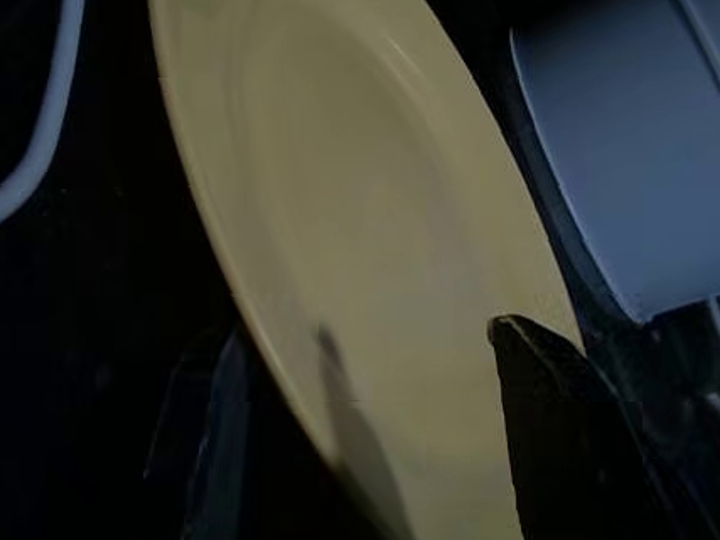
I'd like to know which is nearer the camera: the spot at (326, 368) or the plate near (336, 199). the spot at (326, 368)
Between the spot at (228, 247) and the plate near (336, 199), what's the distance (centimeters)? 8.1 centimeters
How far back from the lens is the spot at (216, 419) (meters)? 0.080 meters
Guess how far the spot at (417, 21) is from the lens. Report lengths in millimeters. 246 millimeters
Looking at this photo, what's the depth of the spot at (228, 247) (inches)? 3.9 inches
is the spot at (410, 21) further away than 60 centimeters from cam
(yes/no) no
